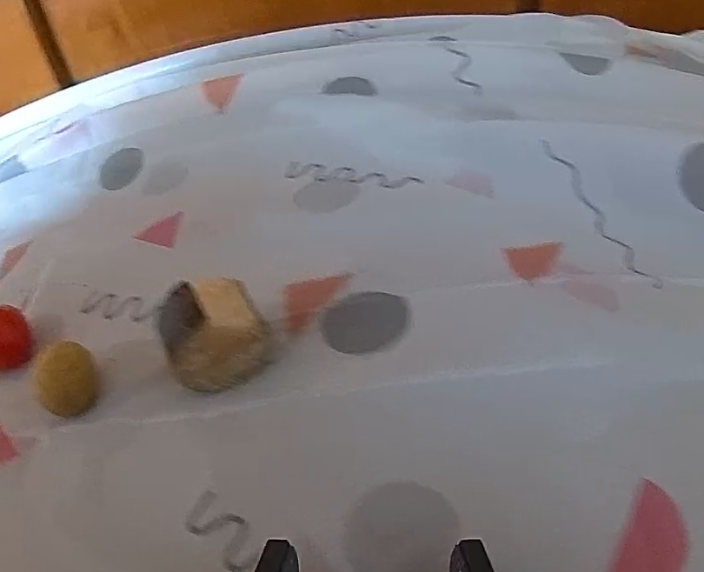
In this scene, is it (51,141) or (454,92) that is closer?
(454,92)

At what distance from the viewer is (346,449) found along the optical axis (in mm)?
147

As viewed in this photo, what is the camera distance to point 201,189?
0.269 metres

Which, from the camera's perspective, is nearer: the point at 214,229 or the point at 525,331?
the point at 525,331

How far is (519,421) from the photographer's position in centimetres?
14.5

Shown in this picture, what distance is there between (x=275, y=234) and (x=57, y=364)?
10.6 centimetres

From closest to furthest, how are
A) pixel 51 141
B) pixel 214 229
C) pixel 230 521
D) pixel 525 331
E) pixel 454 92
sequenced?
1. pixel 230 521
2. pixel 525 331
3. pixel 214 229
4. pixel 454 92
5. pixel 51 141

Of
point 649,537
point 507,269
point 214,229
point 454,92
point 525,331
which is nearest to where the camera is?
point 649,537

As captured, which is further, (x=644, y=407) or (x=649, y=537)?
(x=644, y=407)

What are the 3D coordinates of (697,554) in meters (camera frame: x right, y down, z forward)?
(0.092, 0.065, 0.106)

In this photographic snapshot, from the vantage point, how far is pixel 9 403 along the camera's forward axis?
0.182 m

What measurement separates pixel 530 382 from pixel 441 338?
3.3cm

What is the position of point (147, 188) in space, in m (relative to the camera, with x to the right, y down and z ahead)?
(-0.112, -0.059, 0.281)

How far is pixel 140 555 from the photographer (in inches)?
5.09

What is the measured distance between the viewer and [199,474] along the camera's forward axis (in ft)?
0.485

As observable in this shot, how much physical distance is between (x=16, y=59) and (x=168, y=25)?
0.150 meters

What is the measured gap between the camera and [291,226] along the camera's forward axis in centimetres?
23.3

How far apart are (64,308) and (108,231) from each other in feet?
0.175

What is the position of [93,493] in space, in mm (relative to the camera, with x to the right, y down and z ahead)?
(-84, 62, 147)

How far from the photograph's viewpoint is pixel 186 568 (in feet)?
0.411

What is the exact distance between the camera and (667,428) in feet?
0.443

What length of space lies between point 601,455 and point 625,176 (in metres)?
0.128

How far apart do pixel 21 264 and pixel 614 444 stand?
291 millimetres
